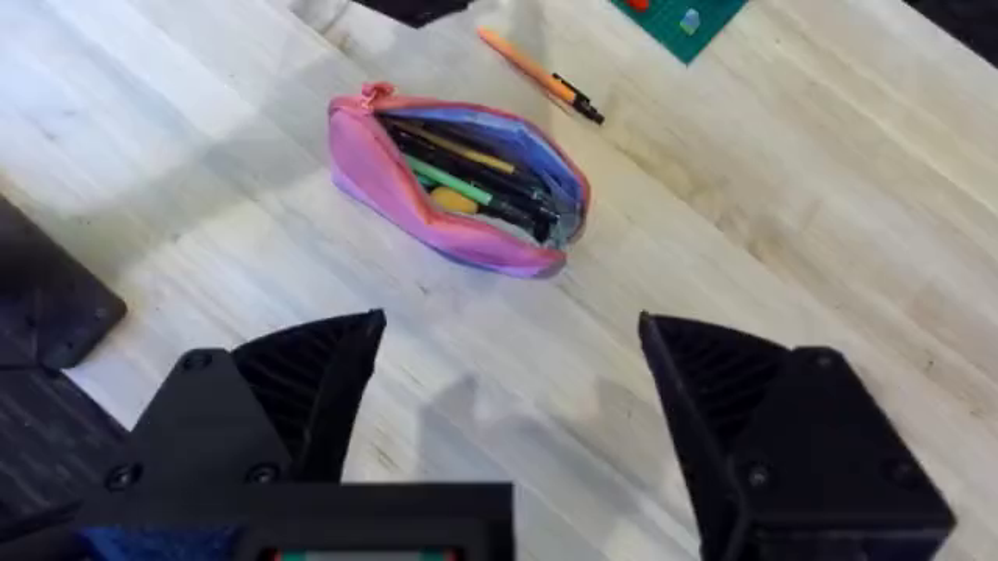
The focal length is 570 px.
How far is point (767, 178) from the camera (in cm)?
52.8
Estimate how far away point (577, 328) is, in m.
0.495
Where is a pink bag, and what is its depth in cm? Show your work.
Position in the image: (371, 173)
Endpoints: (332, 146), (585, 214)
Span in pixels = √((585 - 332)² + (214 - 146)²) = 262 px
Physical span ≈ 21.2 cm
Distance from the camera = focal length · physical span / span in pixels = 570 · 21.2 / 262 = 46.1 cm
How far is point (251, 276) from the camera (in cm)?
48.7
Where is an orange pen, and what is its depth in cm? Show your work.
Position in the image: (555, 84)
Endpoints: (477, 32), (603, 117)
Span in pixels = √((603 - 477)² + (117 - 32)²) = 152 px
Physical span ≈ 14.2 cm
Distance from the camera = focal length · physical span / span in pixels = 570 · 14.2 / 152 = 53.2 cm
